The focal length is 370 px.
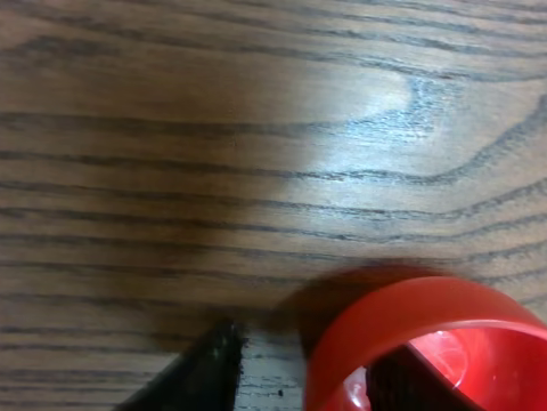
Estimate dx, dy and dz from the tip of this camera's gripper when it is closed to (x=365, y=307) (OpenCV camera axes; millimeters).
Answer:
(14, -9, -7)

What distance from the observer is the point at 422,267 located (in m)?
0.10

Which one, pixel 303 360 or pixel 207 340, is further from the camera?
pixel 303 360

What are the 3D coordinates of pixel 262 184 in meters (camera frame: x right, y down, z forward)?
(-0.003, -0.005, 0.094)

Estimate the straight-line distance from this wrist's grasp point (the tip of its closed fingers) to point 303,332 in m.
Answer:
0.007

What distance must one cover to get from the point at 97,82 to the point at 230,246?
0.05 meters

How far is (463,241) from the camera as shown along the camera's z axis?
0.10m

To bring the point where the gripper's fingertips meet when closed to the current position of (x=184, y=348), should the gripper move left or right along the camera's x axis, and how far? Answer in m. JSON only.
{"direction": "left", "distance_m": 0.032}

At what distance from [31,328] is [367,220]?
9.1cm

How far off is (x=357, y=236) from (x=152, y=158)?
55mm

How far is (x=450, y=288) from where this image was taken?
0.277ft

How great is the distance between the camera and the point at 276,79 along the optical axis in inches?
3.53

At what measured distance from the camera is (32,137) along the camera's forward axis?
92 mm

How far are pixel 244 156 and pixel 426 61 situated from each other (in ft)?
0.17

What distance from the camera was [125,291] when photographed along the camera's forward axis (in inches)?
3.90

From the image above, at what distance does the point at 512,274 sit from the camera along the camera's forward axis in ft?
0.33

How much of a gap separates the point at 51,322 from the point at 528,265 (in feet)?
0.43

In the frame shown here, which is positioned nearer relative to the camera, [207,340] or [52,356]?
[207,340]

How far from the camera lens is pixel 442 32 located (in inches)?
3.45

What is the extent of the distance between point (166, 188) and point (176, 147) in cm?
1.0

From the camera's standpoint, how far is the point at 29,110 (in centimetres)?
9.1

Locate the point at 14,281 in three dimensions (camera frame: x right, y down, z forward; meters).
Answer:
(-0.064, 0.019, 0.098)

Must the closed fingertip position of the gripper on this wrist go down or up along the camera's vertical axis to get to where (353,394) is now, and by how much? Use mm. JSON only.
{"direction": "down", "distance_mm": 19}

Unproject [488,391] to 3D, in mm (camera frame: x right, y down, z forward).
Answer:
(61, 53, 100)
